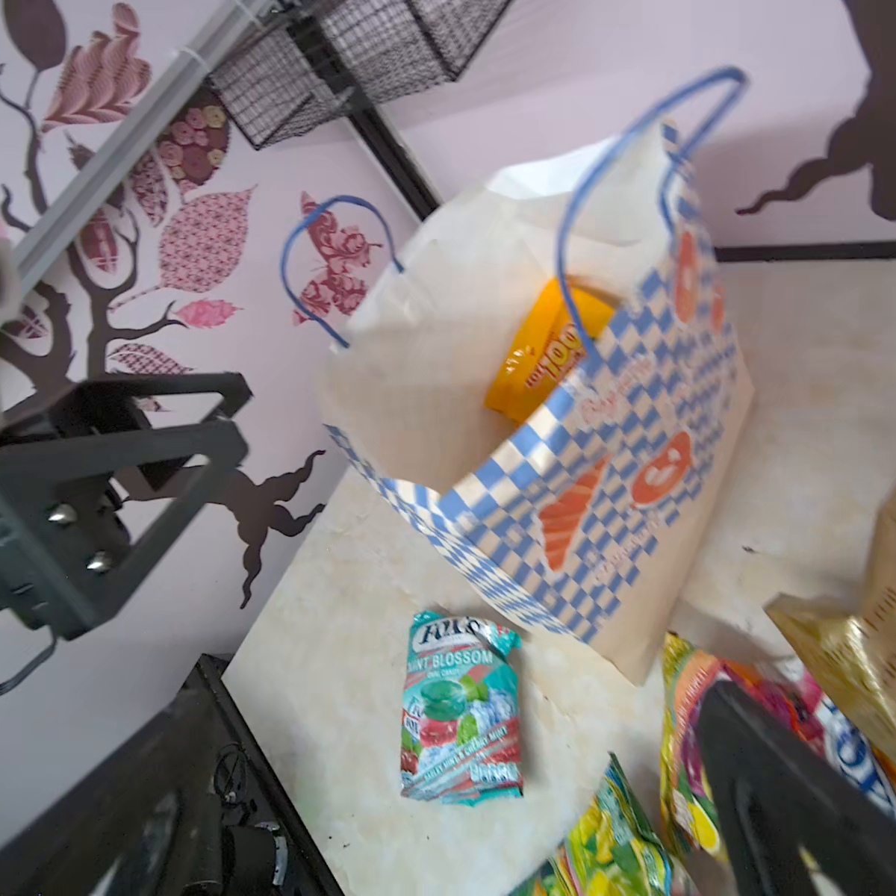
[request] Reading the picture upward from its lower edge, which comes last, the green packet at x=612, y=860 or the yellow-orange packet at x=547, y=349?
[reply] The yellow-orange packet
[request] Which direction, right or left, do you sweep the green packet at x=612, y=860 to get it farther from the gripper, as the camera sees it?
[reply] Right
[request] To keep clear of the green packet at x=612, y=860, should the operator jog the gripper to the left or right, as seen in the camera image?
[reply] Left
